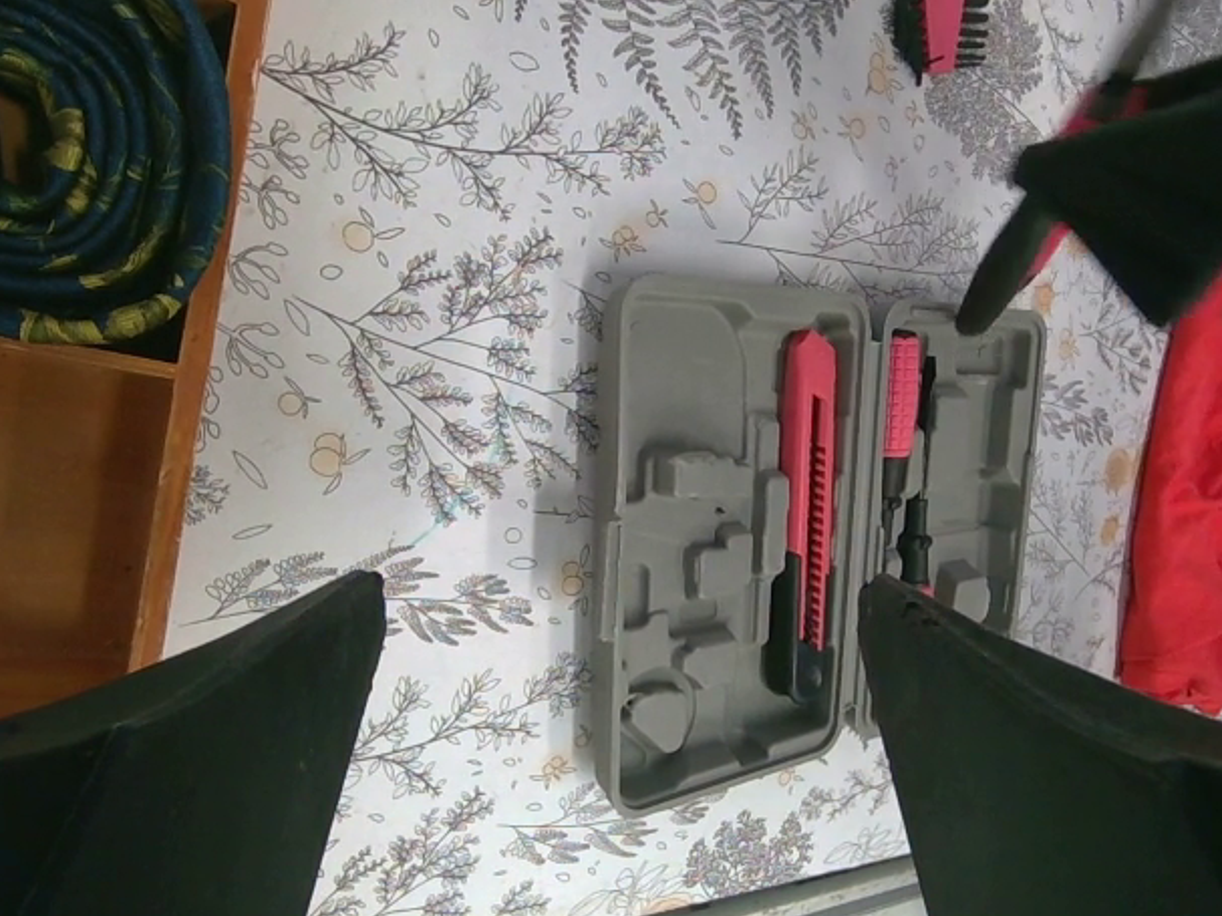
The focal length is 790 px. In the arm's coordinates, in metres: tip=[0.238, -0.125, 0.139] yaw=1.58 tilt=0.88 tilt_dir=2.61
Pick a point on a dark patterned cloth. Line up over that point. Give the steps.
Dark patterned cloth: at (101, 246)
Where the gripper would land: (411, 494)
Offset right in the picture ≈ -0.078 m
Offset up in the picture ≈ 0.068 m
Picture right, in the arm's axes = (cos(yaw), sin(yaw)) = (cos(1.58), sin(1.58)) = (-0.009, 1.000)
Picture up, in the arm's axes = (-sin(yaw), cos(yaw)) = (-1.000, -0.009)
Move = offset right × picture right + offset up × picture up = -0.078 × (-0.009, 1.000) + 0.068 × (-1.000, -0.009) = (-0.067, -0.079) m
Goal = tip + move = (0.238, -0.125) + (-0.067, -0.079) = (0.171, -0.204) m
Distance to move = √((-0.067)² + (-0.079)²) = 0.104 m
Already lined up (within 0.02 m)? 0.104 ≥ 0.02, so no
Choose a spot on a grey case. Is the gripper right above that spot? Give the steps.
Grey case: at (693, 488)
Where the gripper would land: (411, 494)
Offset right in the picture ≈ 0.100 m
Offset up in the picture ≈ -0.003 m
Picture right, in the arm's axes = (cos(yaw), sin(yaw)) = (cos(1.58), sin(1.58)) = (-0.009, 1.000)
Picture up, in the arm's axes = (-sin(yaw), cos(yaw)) = (-1.000, -0.009)
Move = offset right × picture right + offset up × picture up = 0.100 × (-0.009, 1.000) + (-0.003) × (-1.000, -0.009) = (0.002, 0.100) m
Goal = tip + move = (0.238, -0.125) + (0.002, 0.100) = (0.240, -0.025) m
Distance to move = √(0.002² + 0.100²) = 0.100 m
Lined up (within 0.02 m)? 0.100 ≥ 0.02, so no
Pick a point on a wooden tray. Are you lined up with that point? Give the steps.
Wooden tray: at (93, 427)
Where the gripper would land: (411, 494)
Offset right in the picture ≈ -0.086 m
Offset up in the picture ≈ 0.026 m
Picture right, in the arm's axes = (cos(yaw), sin(yaw)) = (cos(1.58), sin(1.58)) = (-0.009, 1.000)
Picture up, in the arm's axes = (-sin(yaw), cos(yaw)) = (-1.000, -0.009)
Move = offset right × picture right + offset up × picture up = -0.086 × (-0.009, 1.000) + 0.026 × (-1.000, -0.009) = (-0.025, -0.086) m
Goal = tip + move = (0.238, -0.125) + (-0.025, -0.086) = (0.213, -0.211) m
Distance to move = √((-0.025)² + (-0.086)²) = 0.090 m
Lined up (within 0.02 m)? 0.090 ≥ 0.02, so no
